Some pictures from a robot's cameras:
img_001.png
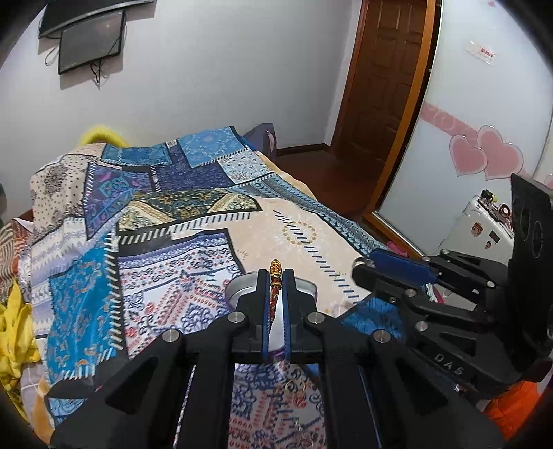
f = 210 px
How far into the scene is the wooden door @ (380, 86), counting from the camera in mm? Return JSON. {"value_mm": 1399}
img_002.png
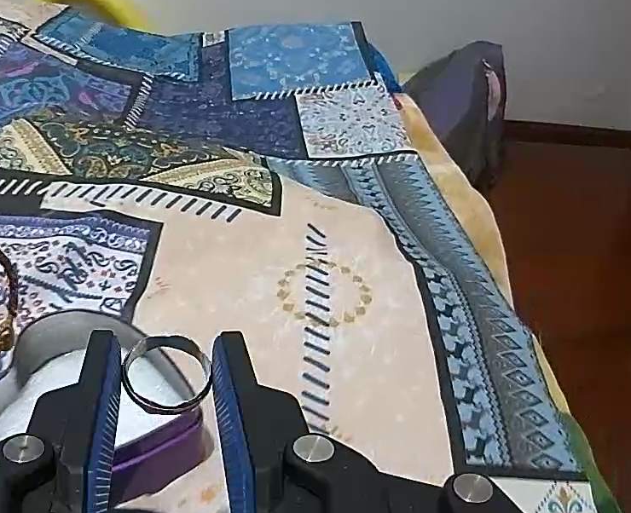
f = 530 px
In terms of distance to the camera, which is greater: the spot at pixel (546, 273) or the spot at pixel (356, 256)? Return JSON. {"value": "spot at pixel (546, 273)"}
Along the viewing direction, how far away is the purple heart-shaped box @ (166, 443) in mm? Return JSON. {"value_mm": 191}
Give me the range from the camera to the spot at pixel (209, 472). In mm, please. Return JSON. {"value_mm": 209}
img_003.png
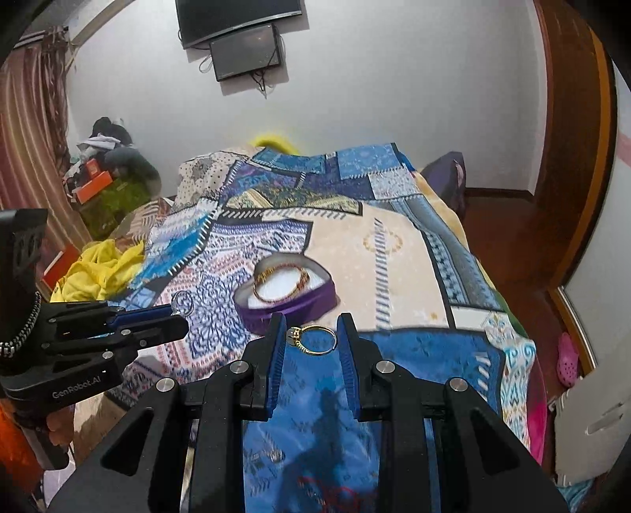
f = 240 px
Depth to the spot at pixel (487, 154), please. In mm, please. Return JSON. {"value_mm": 1261}
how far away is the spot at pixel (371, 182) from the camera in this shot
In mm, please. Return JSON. {"value_mm": 644}
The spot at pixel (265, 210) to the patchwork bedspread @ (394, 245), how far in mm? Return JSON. {"value_mm": 219}
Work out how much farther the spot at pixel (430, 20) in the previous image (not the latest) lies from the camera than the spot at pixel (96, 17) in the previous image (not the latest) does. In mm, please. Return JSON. {"value_mm": 203}
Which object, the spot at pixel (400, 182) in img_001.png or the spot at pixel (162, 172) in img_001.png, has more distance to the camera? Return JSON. {"value": "spot at pixel (400, 182) in img_001.png"}
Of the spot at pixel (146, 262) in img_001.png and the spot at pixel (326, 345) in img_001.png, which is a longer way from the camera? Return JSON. {"value": "spot at pixel (146, 262) in img_001.png"}
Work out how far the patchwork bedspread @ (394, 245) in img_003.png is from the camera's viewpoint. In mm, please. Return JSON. {"value_mm": 307}
